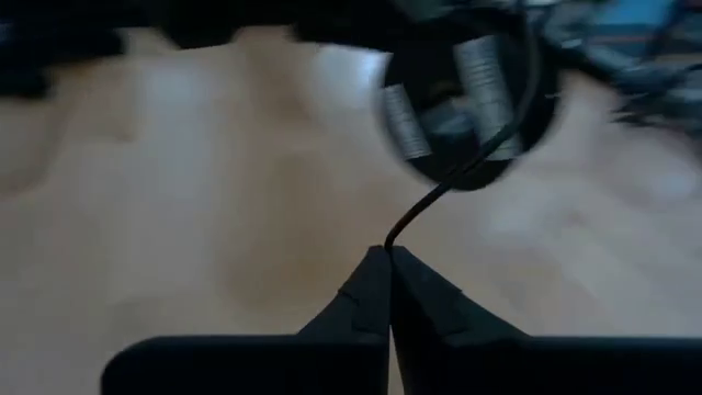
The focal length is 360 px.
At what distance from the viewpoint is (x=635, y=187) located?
255mm

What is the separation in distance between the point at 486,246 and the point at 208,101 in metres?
0.236

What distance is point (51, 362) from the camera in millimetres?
133

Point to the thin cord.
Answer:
(392, 238)

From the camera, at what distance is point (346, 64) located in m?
0.372

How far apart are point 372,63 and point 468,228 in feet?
0.798

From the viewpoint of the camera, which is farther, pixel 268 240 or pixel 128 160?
pixel 128 160

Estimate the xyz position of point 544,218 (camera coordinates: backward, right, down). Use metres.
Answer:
(-0.220, 0.118, 0.012)

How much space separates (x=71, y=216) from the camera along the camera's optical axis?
0.609ft

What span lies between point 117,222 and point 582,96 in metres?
0.426

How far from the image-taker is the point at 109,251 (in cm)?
17.2

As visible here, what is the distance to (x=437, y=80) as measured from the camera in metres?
0.144

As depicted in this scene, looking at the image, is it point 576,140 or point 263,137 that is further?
point 576,140

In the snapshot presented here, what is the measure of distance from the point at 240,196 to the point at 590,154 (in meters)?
0.269

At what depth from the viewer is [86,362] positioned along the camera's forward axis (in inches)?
5.26

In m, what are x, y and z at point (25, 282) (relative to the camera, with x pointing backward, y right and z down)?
(-0.156, -0.144, 0.037)

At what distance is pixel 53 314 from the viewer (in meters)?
0.146

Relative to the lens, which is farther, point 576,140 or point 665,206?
point 576,140
